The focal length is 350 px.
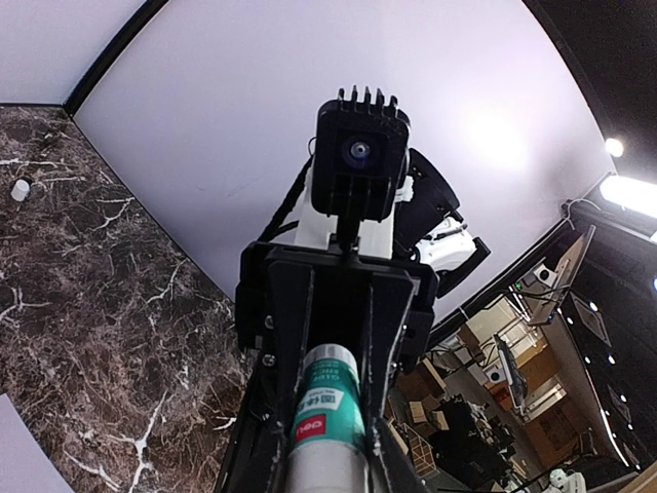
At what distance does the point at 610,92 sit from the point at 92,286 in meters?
2.980

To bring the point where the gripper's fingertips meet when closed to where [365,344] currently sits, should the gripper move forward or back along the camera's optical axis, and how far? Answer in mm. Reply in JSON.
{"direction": "forward", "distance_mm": 36}

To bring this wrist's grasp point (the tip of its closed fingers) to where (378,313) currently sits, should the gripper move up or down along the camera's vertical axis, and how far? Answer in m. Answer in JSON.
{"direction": "up", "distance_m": 0.028}

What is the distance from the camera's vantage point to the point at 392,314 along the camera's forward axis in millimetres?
139

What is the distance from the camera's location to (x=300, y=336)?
12.6 cm

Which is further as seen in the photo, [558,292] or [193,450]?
[558,292]

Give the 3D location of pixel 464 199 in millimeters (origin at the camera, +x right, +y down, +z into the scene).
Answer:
(314, -104, 716)

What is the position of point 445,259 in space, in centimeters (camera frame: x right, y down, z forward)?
(15.2, 1.4, 41.0)

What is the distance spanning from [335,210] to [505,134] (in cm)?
68.4

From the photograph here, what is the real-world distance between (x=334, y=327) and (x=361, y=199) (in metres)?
0.064

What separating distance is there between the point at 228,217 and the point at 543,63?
2.610ft

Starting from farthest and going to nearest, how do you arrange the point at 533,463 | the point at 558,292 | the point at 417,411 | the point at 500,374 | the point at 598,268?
the point at 598,268 > the point at 533,463 > the point at 417,411 > the point at 500,374 > the point at 558,292

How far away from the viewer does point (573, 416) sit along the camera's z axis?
3817 millimetres

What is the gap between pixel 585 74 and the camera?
175.6 cm

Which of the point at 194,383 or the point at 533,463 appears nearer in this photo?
the point at 194,383

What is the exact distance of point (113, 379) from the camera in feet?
1.201

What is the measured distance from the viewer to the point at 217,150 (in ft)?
2.350

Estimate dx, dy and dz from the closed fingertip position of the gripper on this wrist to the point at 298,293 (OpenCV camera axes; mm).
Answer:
(-11, -35, 52)

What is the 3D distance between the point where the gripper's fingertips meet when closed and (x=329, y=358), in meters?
0.034

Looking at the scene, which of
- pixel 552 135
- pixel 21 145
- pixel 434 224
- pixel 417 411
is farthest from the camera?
pixel 417 411

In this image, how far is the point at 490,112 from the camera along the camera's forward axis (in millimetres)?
655

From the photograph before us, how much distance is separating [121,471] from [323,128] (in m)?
0.391

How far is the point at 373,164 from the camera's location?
14.3 centimetres

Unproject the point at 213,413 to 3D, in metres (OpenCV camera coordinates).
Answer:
(-0.157, 0.244, 0.465)

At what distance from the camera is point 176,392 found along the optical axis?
43.9 cm

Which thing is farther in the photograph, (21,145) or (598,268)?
(598,268)

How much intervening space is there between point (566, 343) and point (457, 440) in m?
3.665
